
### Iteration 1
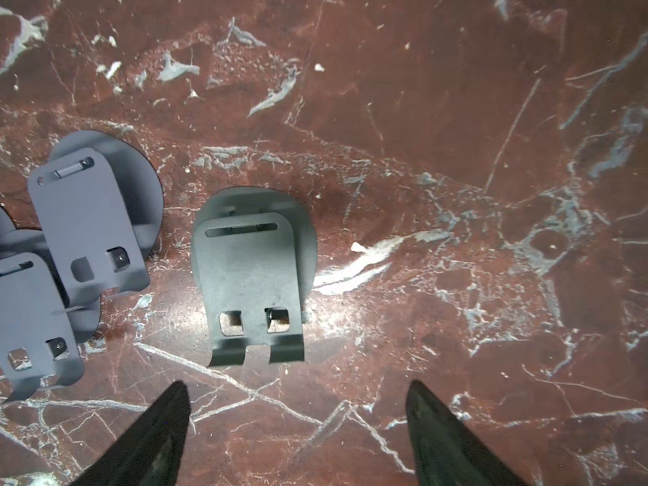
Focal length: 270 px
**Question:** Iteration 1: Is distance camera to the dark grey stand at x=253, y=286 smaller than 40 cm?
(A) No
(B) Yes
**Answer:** (B)

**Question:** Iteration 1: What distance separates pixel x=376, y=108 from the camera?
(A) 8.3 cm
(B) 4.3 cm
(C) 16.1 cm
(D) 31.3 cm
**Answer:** (C)


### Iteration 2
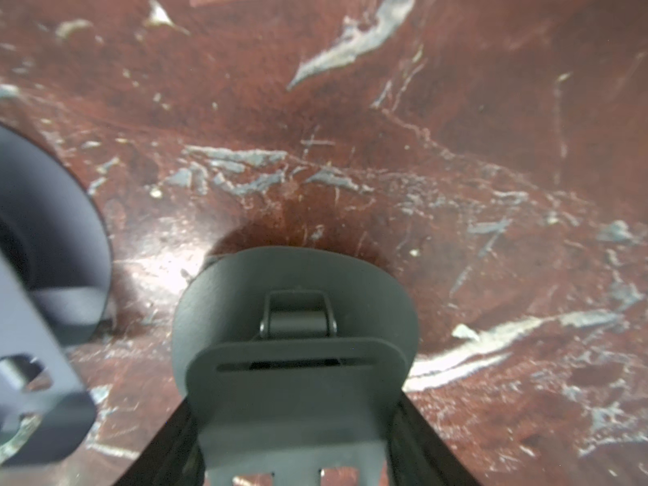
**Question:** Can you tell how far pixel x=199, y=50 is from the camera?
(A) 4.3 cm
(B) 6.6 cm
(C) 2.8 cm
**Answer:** (B)

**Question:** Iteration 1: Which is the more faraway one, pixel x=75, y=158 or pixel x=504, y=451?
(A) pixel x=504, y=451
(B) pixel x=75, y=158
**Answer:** (A)

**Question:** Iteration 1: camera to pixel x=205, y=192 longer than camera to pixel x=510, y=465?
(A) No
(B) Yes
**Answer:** (A)

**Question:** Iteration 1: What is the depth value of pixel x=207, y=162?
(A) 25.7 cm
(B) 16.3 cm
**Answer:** (B)

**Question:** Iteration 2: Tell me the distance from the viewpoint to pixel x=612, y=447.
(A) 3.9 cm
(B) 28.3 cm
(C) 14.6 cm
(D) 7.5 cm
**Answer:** (C)

